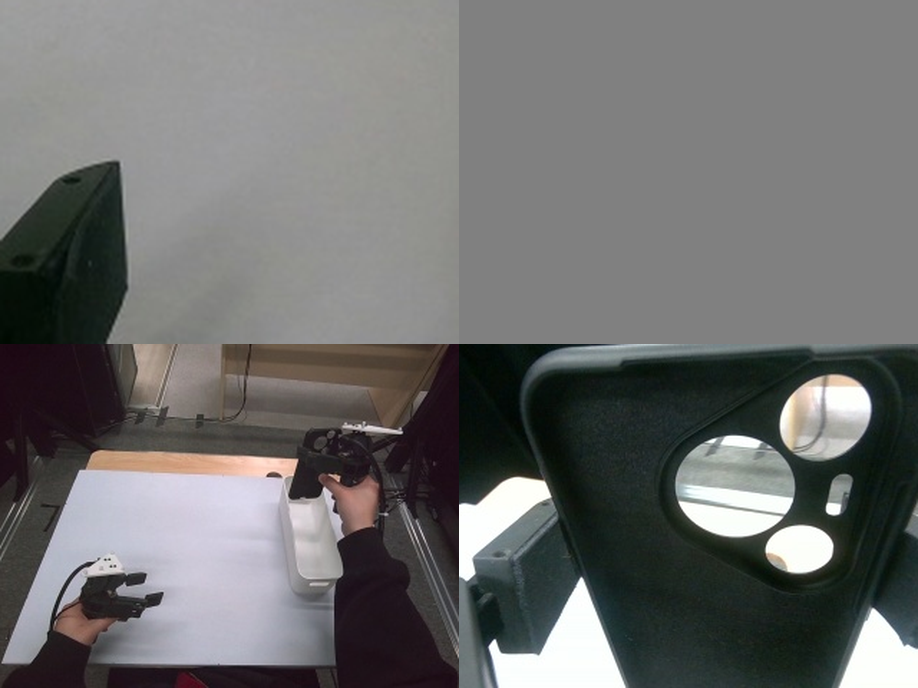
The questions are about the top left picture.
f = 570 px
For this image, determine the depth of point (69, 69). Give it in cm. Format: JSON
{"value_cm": 19.3}

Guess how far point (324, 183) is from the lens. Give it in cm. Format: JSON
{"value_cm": 19.3}

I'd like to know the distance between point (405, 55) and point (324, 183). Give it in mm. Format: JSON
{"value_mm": 83}

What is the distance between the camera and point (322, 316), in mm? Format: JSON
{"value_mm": 166}

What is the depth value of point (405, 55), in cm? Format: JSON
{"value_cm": 24.1}

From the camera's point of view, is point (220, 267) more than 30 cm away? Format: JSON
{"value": false}

